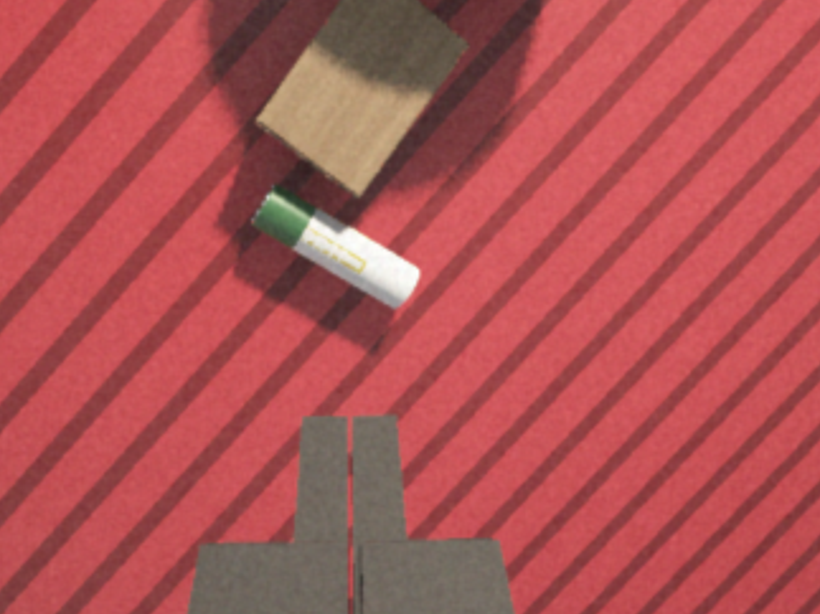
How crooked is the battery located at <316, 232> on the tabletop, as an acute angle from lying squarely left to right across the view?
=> About 33 deg
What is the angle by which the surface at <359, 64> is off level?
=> About 0 deg
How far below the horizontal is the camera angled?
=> About 72 deg
